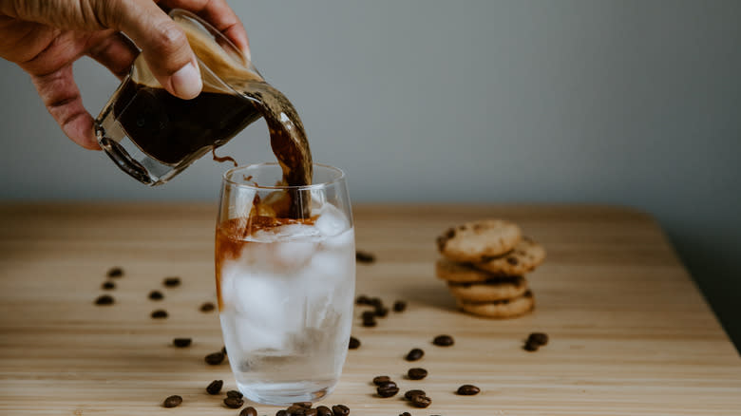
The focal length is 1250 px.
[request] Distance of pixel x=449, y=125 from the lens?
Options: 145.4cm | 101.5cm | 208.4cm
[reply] 101.5cm
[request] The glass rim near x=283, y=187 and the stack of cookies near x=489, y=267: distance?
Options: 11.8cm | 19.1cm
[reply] 19.1cm
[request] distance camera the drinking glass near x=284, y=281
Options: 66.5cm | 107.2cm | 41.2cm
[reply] 66.5cm
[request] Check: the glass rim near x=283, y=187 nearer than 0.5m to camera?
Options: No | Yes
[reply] No
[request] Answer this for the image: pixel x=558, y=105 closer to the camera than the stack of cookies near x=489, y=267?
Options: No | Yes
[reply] No
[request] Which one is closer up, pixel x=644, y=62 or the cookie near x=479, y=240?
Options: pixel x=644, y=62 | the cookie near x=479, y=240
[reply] the cookie near x=479, y=240
